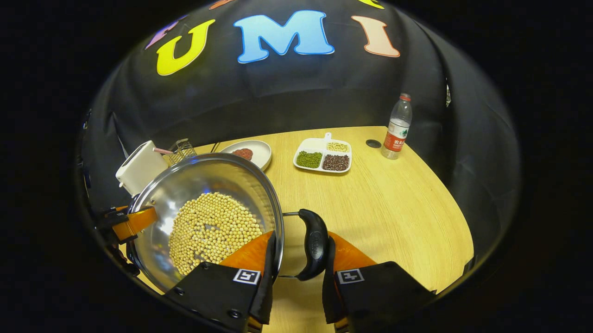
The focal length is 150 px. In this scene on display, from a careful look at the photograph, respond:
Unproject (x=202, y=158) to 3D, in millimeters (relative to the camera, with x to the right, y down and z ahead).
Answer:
(-156, -21, 208)

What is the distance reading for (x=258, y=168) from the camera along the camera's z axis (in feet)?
0.56

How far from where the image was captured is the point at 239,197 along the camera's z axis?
0.21 m

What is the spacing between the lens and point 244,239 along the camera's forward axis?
171mm

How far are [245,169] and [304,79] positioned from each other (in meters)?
0.47

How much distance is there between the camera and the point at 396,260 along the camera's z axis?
7.09 inches

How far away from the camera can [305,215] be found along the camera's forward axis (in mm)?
124

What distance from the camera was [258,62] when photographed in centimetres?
38.5

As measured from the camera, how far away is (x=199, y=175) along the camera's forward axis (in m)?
0.22

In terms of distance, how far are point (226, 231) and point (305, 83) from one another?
55.9cm

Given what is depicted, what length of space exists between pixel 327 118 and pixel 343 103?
0.10m

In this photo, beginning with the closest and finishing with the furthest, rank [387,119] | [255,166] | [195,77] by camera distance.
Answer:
[255,166], [195,77], [387,119]

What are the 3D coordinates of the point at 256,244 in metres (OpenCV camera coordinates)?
(-0.034, 0.069, 0.105)

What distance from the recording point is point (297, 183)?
0.36 m

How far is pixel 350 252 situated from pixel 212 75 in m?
0.68

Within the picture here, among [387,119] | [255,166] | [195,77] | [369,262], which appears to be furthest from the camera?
[387,119]

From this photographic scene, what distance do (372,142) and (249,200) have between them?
0.47 metres

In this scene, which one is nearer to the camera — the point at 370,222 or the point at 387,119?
the point at 370,222

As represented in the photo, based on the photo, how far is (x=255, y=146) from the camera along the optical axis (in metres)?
0.49

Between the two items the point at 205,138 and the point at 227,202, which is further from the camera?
the point at 205,138

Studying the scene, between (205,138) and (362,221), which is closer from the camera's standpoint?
(362,221)

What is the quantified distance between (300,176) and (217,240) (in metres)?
0.27

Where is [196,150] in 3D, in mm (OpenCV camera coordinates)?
(-454, -101, 547)
